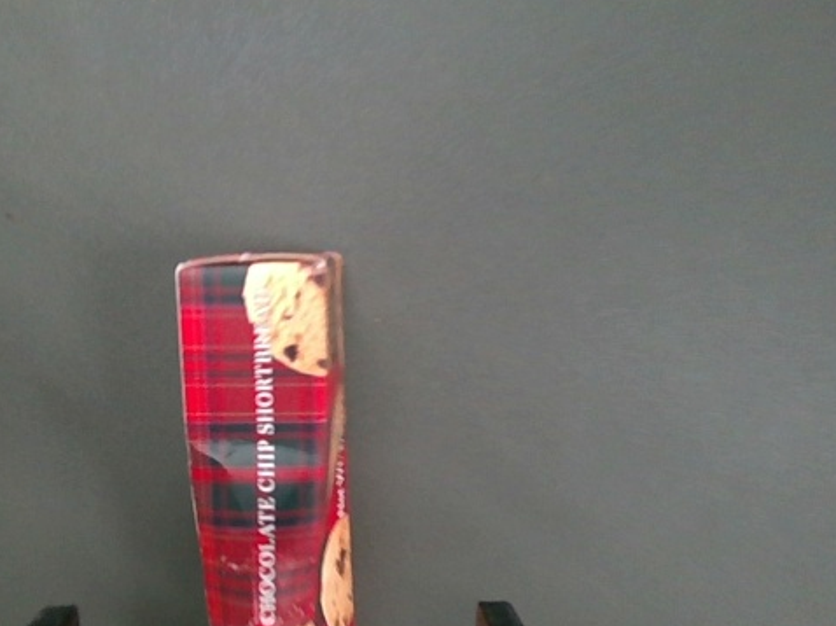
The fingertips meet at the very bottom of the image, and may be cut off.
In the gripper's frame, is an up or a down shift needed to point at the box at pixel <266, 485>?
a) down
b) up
b
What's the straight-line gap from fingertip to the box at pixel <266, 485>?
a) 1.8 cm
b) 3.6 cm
b
